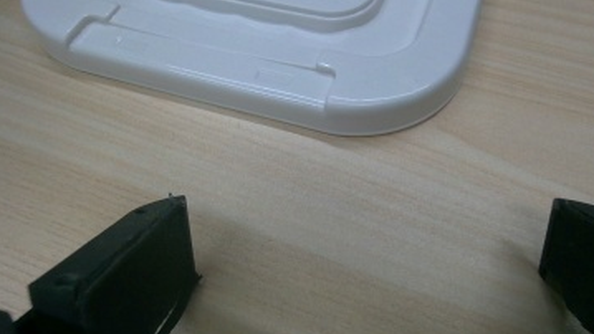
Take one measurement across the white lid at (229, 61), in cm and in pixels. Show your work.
True size ≈ 14.2 cm
Edges: (60, 61), (465, 61)
Apparent size = 465 - 60 = 405 px
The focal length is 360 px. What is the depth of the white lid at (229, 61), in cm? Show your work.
Distance from the camera = focal length × true size / apparent size = 360 × 14.2 / 405 = 12.6 cm
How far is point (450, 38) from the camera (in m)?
0.120
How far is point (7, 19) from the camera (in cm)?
14.4
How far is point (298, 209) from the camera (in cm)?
10.5
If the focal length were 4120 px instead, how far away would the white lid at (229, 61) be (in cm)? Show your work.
Distance from the camera = focal length × true size / apparent size = 4120 × 14.2 / 405 = 144.5 cm
